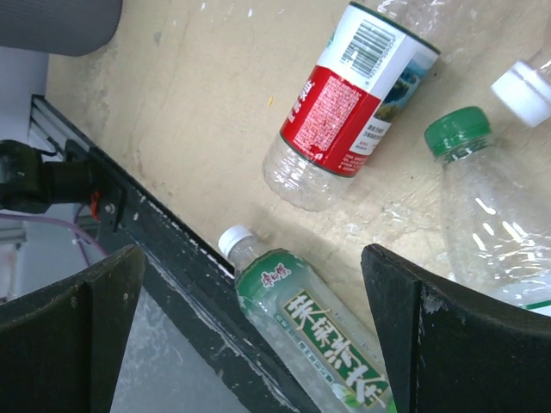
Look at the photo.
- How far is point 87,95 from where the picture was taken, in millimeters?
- 565 millimeters
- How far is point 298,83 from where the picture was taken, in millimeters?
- 315 millimeters
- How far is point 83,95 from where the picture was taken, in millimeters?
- 577 millimeters
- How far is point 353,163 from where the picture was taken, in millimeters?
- 245 millimeters
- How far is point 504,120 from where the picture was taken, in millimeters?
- 224 millimeters
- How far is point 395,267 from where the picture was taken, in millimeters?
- 117 millimeters
